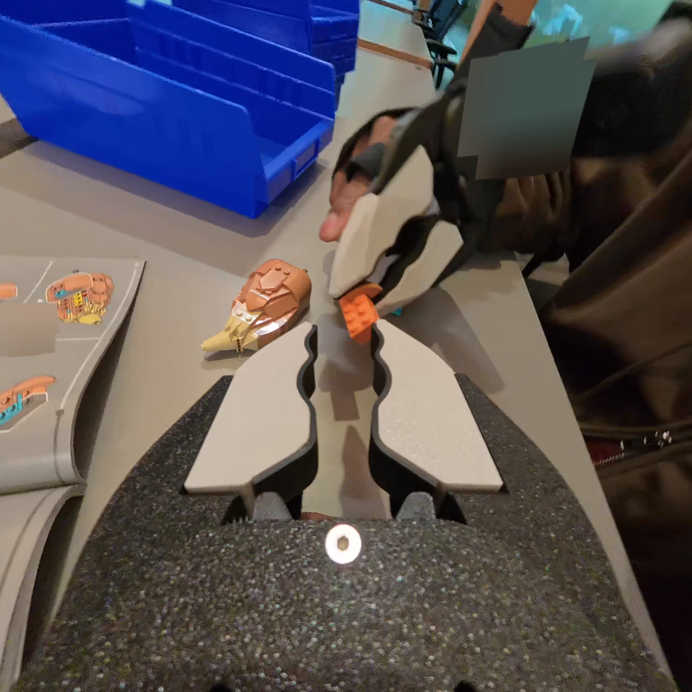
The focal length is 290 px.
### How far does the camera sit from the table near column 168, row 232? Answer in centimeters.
It's roughly 27.6 cm from the lens.

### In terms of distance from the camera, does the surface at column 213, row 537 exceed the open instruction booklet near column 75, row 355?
no

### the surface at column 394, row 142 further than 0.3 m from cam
no

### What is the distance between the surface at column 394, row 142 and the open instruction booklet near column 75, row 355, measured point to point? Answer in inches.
Roughly 8.4 in.

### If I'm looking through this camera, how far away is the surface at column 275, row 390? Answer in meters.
Looks like 0.088 m.

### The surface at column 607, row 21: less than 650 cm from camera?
yes

